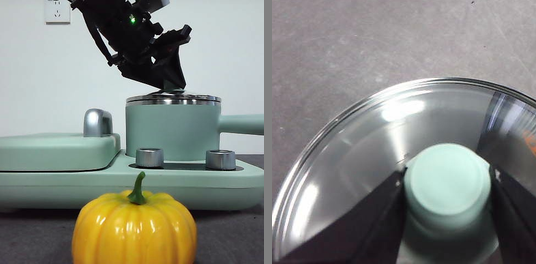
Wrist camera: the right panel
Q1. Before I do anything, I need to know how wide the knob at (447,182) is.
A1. That'd be about 2.9 centimetres.

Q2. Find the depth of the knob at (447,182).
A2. Close to 10.6 centimetres.

